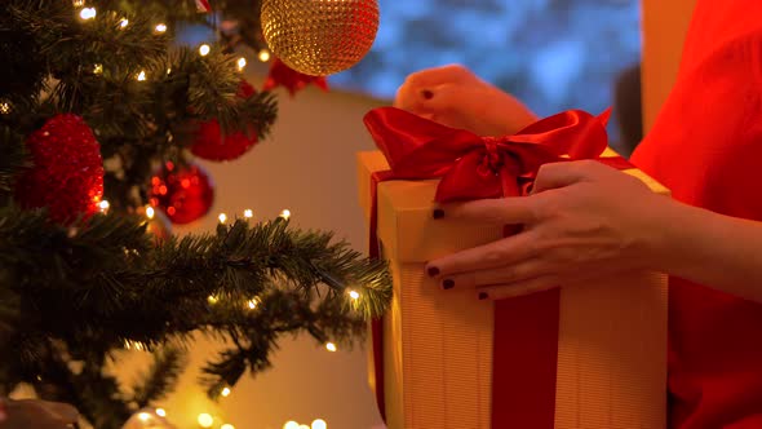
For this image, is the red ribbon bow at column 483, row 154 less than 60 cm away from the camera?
No.
